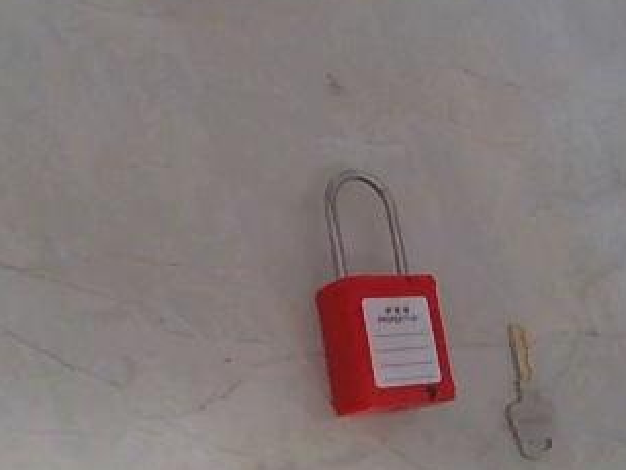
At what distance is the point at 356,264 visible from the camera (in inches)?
11.73

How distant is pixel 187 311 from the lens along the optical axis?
257 mm

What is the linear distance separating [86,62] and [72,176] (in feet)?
0.14

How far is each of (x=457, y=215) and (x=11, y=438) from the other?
0.19m

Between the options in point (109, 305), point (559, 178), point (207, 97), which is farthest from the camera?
point (559, 178)

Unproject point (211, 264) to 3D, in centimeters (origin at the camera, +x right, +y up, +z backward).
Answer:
(-3.4, -1.0, -26.7)

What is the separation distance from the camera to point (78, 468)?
0.22 meters

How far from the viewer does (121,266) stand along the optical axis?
0.25 metres

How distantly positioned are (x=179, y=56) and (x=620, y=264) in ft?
0.71

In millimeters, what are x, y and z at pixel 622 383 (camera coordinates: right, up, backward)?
(132, -64, -349)

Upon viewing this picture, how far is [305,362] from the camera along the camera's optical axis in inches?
10.75

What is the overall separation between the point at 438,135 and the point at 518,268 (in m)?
0.06

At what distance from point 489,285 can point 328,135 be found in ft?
0.29

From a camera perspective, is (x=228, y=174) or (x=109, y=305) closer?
(x=109, y=305)

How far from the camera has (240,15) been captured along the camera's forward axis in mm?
308

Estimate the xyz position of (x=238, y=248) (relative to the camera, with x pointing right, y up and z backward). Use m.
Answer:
(-0.026, -0.005, -0.275)

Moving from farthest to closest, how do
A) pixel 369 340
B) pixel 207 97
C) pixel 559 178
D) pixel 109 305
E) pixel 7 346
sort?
pixel 559 178 → pixel 207 97 → pixel 369 340 → pixel 109 305 → pixel 7 346

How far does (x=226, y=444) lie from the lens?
249 mm

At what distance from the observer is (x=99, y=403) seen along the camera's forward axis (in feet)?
0.76

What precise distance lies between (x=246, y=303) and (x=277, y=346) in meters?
0.02

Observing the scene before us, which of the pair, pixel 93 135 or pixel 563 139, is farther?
pixel 563 139

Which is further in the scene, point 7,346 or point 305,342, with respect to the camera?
point 305,342

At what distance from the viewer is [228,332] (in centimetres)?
26.2
